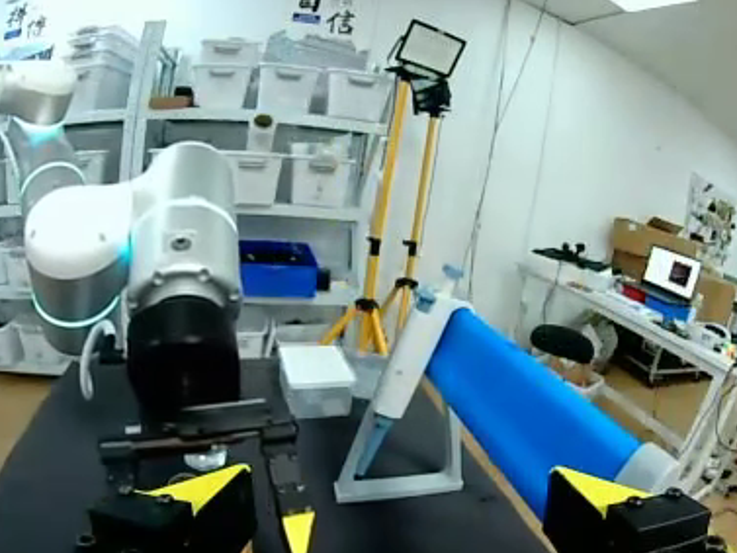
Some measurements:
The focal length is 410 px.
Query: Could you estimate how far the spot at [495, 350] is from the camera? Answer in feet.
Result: The camera is 1 ft from the spot at [495, 350].
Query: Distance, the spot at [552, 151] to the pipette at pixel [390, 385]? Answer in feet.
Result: Roughly 9 ft.
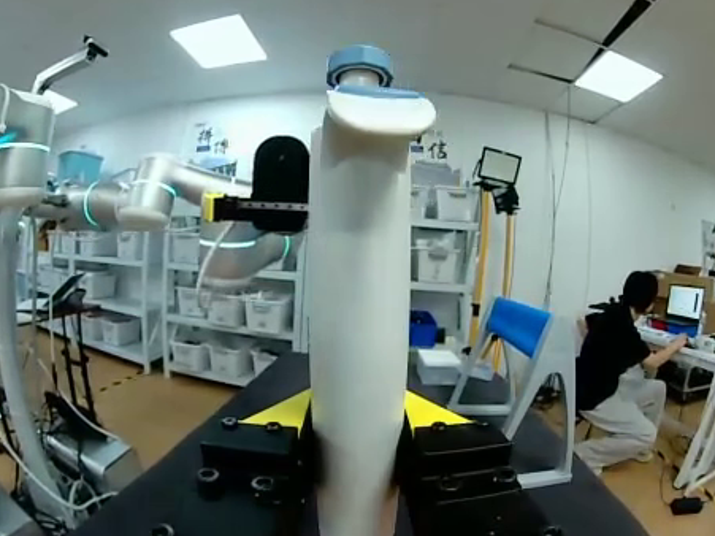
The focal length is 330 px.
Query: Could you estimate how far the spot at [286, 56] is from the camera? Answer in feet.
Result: The camera is 7 ft from the spot at [286, 56].
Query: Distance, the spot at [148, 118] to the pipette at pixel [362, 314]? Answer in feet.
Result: Roughly 13 ft.
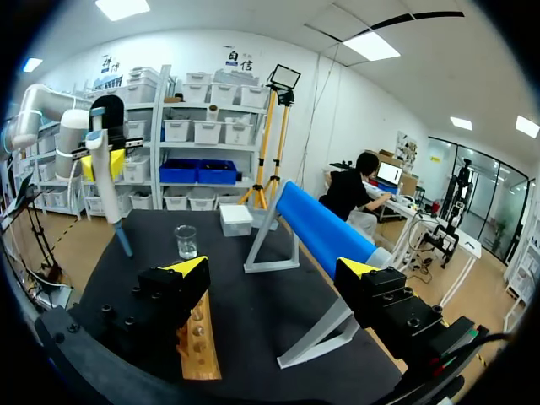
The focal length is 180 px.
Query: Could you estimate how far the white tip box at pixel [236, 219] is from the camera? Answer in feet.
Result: The camera is 2 ft from the white tip box at pixel [236, 219].
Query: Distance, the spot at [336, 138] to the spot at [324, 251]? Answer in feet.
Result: Roughly 9 ft.
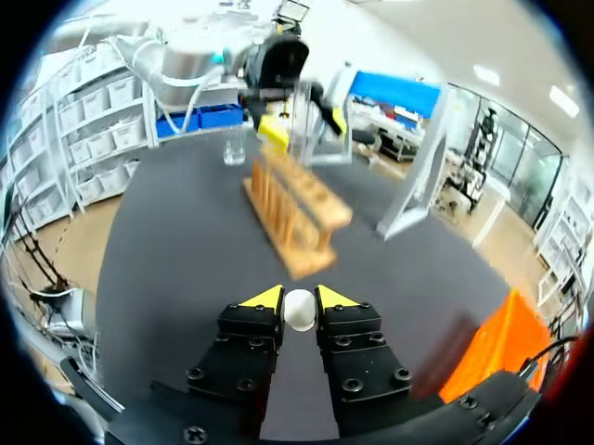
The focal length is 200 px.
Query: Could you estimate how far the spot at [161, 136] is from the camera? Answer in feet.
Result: The camera is 4 ft from the spot at [161, 136].
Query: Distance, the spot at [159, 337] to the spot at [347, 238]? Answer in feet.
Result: Roughly 1 ft.
